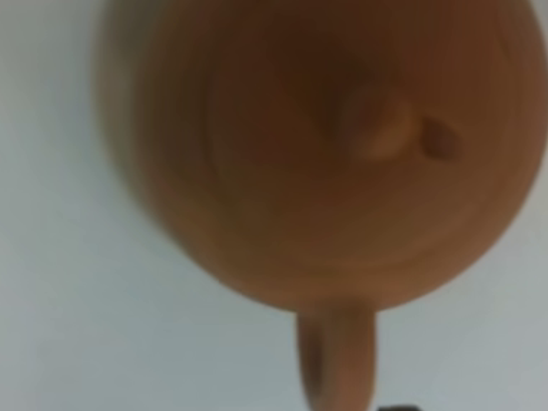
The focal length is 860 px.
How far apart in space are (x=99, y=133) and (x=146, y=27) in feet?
0.100

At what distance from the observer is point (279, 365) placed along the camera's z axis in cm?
24.2

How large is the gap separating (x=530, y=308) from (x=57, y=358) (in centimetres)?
13.2

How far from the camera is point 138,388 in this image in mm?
238

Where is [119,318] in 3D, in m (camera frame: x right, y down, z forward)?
(-0.042, 0.031, 0.233)

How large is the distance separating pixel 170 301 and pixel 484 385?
0.304 feet

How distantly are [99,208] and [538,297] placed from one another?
0.124 meters

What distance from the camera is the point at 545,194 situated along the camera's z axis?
23.9 cm

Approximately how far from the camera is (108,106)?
0.220 meters

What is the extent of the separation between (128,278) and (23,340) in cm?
3.4

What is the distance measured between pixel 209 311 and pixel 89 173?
0.050m

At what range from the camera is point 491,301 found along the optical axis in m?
0.244

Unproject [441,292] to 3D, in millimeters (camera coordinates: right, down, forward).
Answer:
(46, 24, 242)

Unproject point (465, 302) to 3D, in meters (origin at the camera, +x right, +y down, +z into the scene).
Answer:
(0.053, 0.027, 0.243)

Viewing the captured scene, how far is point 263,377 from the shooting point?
0.242m

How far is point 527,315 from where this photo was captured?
247 mm

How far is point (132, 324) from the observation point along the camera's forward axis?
0.769ft

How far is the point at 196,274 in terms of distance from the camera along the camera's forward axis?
0.233 meters
